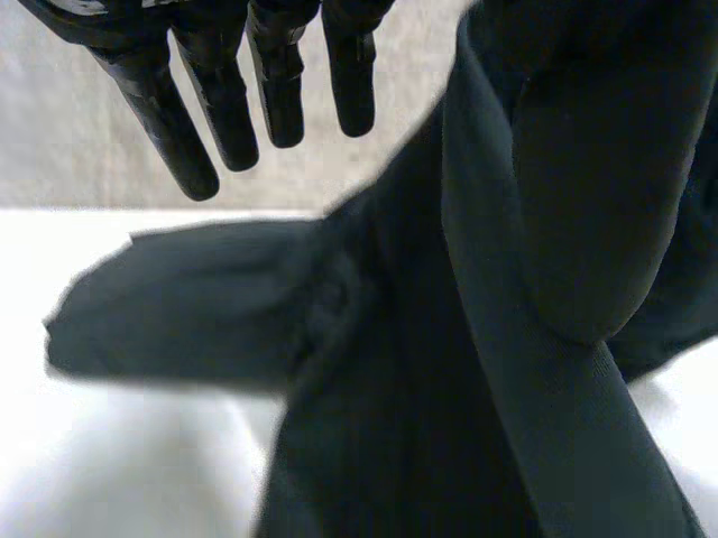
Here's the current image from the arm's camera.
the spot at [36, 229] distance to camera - 50 centimeters
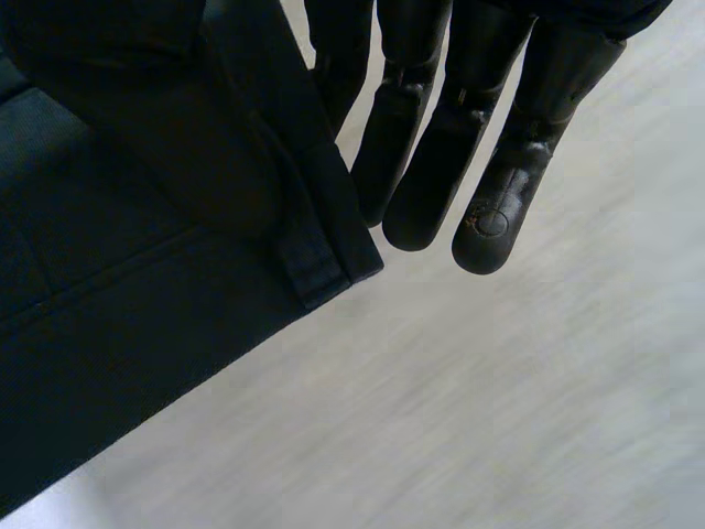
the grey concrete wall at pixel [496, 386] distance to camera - 50 centimeters
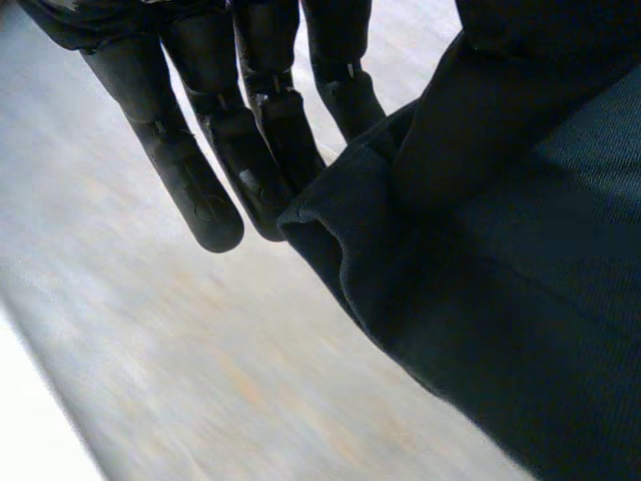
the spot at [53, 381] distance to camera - 58 centimeters
